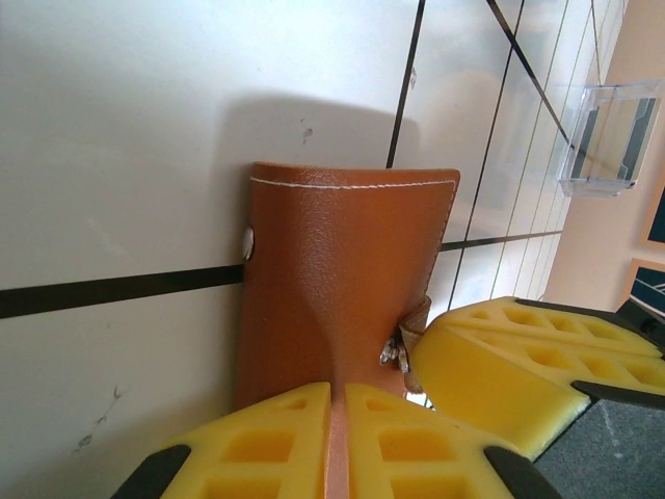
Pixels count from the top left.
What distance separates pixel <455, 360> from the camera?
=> roughly 10.6 centimeters
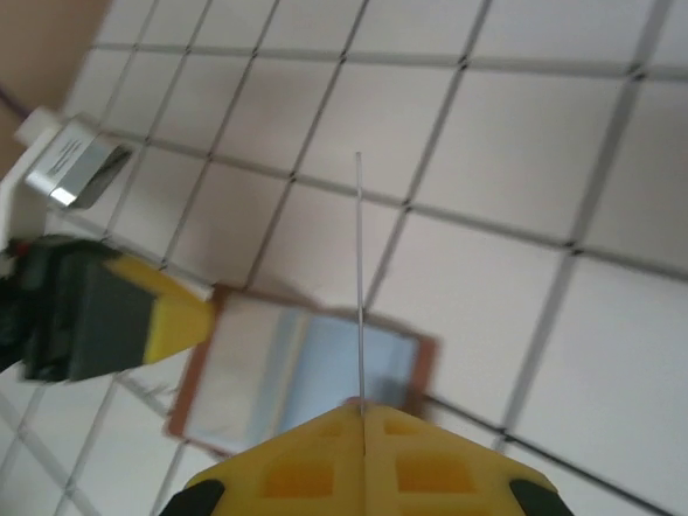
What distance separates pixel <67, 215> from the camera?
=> roughly 50.1 centimeters
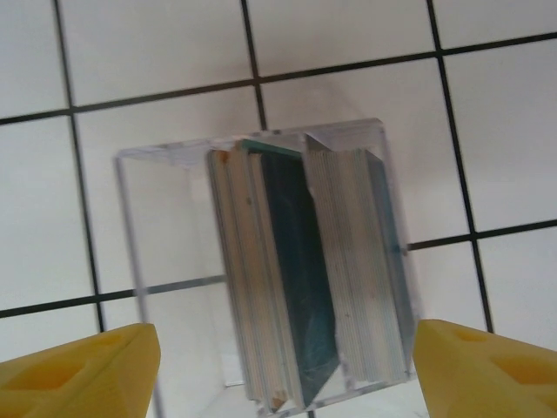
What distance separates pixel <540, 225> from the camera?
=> roughly 18.2 centimeters
